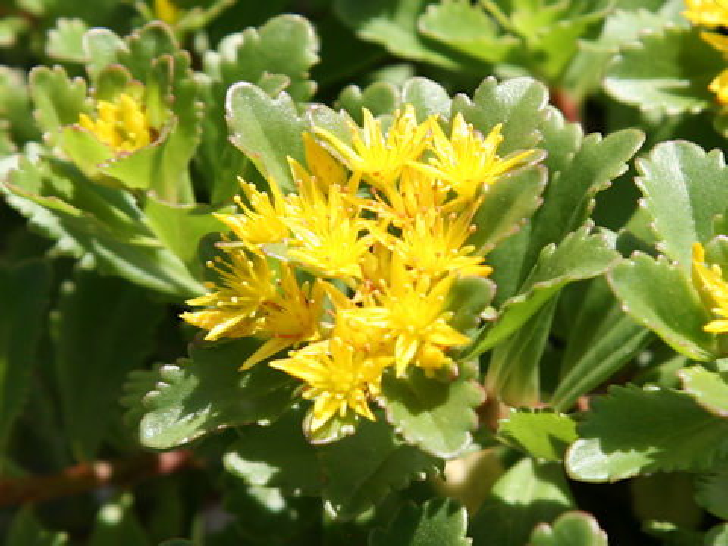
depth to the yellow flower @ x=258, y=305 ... 18.1 cm
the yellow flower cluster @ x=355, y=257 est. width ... 4.3 cm
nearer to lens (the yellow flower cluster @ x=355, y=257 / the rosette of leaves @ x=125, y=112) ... the yellow flower cluster
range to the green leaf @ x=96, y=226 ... 20.3 cm
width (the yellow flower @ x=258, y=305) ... 1.7 cm
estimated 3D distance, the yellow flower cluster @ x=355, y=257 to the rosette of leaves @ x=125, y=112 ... 5.0 cm
